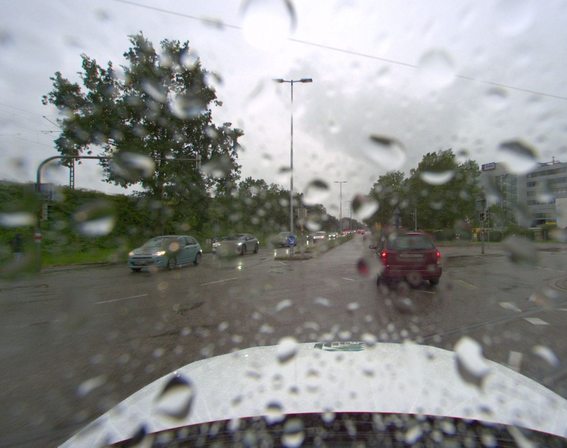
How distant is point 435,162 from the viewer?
49.9 metres

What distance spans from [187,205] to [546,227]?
4172 centimetres

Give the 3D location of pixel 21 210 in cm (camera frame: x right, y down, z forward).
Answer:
(-2022, -106, 2825)

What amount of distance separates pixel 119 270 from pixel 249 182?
181 feet

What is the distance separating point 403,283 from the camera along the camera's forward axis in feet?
22.7

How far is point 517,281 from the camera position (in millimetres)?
7573

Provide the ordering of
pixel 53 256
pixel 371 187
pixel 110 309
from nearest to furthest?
pixel 110 309, pixel 53 256, pixel 371 187

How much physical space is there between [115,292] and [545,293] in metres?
10.6

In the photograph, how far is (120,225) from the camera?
34767mm

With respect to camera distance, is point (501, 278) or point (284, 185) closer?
point (501, 278)

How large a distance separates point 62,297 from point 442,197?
4989cm

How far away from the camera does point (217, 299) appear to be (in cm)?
702

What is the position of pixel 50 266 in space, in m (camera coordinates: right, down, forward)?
(-11.91, 2.24, 18.40)

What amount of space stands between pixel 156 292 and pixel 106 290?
1749 mm

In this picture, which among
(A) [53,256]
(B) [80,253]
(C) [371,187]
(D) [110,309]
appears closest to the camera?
(D) [110,309]

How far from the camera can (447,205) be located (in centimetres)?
4783

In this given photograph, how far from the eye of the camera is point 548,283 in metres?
7.22

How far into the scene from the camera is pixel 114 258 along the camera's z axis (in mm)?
20602

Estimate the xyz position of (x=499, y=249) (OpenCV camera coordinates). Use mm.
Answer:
(17502, 2008, 22067)

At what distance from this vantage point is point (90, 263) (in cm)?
1908

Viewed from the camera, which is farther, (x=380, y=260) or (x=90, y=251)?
(x=90, y=251)

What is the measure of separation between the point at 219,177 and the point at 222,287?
30.6 metres

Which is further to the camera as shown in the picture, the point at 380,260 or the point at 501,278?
the point at 501,278
